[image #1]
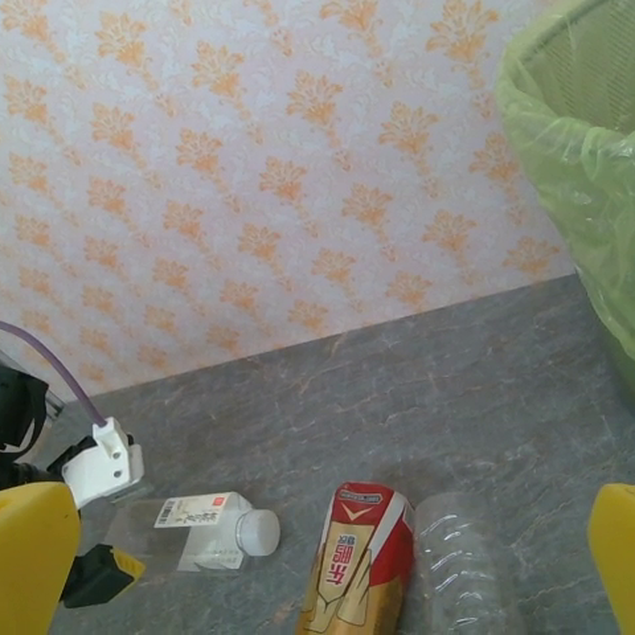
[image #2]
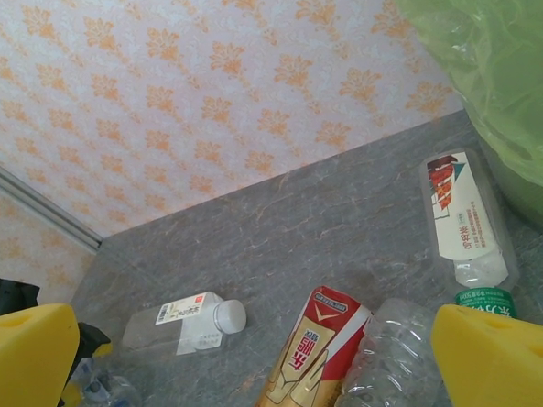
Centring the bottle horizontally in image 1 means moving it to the left.
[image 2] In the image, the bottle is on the right.
